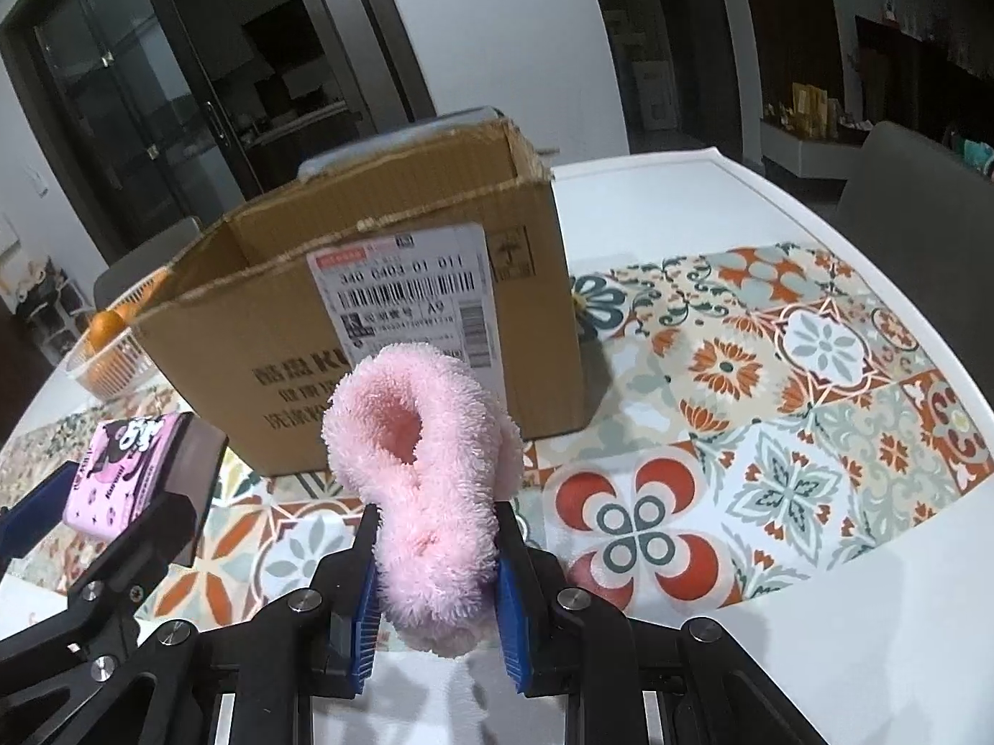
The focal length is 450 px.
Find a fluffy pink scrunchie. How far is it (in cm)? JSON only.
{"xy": [423, 444], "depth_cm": 11.1}
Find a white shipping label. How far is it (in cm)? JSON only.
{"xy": [419, 285], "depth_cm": 18.2}
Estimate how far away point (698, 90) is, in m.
2.090
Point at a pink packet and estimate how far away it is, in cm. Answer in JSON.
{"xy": [119, 469], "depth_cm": 12.9}
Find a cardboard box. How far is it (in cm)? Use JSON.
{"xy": [239, 330], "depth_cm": 20.3}
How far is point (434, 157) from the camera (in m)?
0.268
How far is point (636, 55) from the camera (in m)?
2.302
